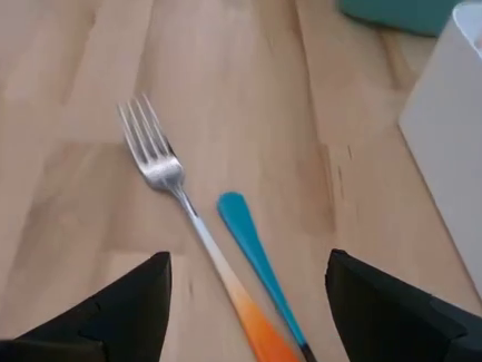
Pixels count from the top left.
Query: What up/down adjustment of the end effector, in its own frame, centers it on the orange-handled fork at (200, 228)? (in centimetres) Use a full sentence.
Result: In gripper coordinates, the vertical correction needed to align with the orange-handled fork at (200, 228) is 3.2 centimetres down.
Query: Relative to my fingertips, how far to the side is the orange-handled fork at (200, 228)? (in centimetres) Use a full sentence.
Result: Seen from the wrist camera, the orange-handled fork at (200, 228) is offset from the fingertips by 2.2 centimetres to the left.
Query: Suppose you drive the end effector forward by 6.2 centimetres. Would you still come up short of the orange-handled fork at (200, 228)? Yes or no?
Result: yes
